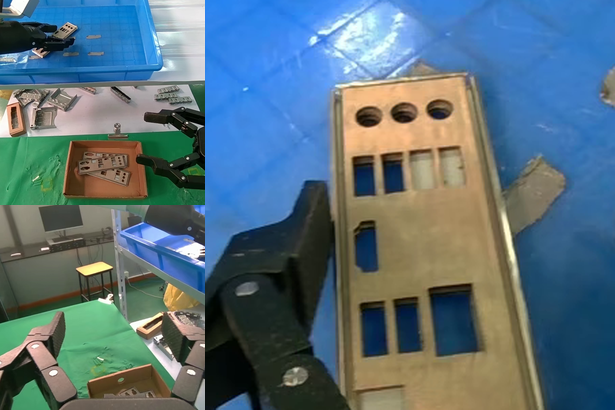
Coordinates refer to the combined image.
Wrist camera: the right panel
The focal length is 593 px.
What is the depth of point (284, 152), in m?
0.176
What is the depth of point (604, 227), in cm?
16.1
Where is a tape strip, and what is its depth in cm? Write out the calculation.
Location: (531, 192)
Edges: (513, 183), (547, 212)
Apparent size = √((547 − 513)² + (212 − 183)²) = 45 px
True size ≈ 1.2 cm
Depth = focal length × true size / apparent size = 593 × 1.2 / 45 = 15.8 cm
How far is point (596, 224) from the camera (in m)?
0.161
